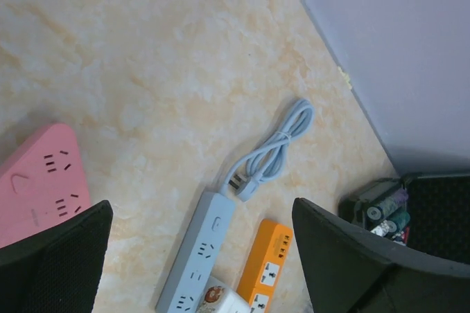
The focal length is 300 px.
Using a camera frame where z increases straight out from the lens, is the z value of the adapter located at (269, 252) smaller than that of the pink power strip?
No

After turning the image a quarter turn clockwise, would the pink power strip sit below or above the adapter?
Above

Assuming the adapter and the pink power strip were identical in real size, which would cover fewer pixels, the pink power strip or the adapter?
The adapter

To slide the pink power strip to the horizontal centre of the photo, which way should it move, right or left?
Right

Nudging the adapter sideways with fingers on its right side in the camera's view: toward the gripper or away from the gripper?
Toward the gripper

